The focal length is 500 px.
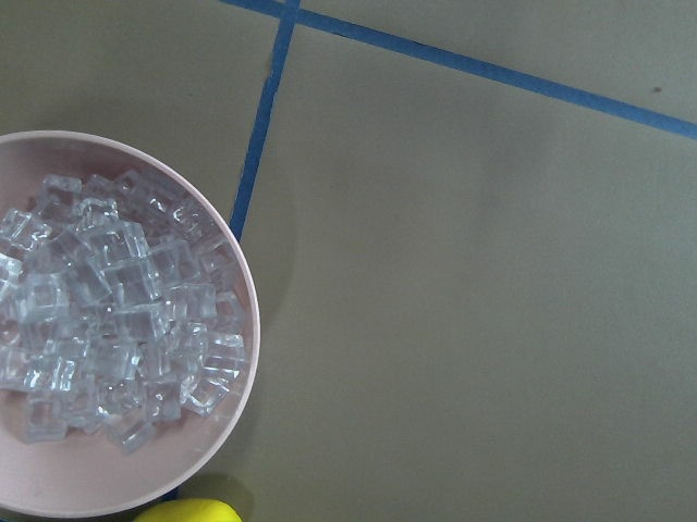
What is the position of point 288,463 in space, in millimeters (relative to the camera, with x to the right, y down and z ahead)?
(-45, 150, 368)

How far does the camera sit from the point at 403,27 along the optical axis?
343mm

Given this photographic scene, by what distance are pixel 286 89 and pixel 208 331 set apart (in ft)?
0.557

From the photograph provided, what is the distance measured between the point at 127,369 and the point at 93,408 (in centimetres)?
3.3

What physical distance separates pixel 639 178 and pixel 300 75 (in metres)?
0.251

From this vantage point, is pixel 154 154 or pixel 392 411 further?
pixel 392 411

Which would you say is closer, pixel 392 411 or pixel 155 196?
pixel 155 196

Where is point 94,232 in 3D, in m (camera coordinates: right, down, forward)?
(-0.148, -0.016, 0.291)

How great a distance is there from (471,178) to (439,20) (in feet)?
0.361

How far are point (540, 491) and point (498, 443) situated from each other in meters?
0.051

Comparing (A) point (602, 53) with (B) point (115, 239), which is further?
(A) point (602, 53)

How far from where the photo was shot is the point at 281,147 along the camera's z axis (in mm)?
347

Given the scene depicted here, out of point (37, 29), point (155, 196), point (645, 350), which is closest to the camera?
point (155, 196)

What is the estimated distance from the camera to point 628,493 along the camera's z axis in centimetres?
38.2

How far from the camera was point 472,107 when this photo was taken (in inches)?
13.76

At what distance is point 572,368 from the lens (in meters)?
0.371

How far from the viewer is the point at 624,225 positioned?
36.2cm

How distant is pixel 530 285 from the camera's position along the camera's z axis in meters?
0.364

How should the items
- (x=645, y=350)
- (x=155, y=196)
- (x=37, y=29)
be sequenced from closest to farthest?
(x=155, y=196), (x=37, y=29), (x=645, y=350)

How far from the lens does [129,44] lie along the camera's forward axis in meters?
0.336

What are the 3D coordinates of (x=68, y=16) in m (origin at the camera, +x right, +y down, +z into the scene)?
(-0.187, -0.161, 0.333)

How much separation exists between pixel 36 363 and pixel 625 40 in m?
0.436

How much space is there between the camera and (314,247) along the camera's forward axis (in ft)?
1.163
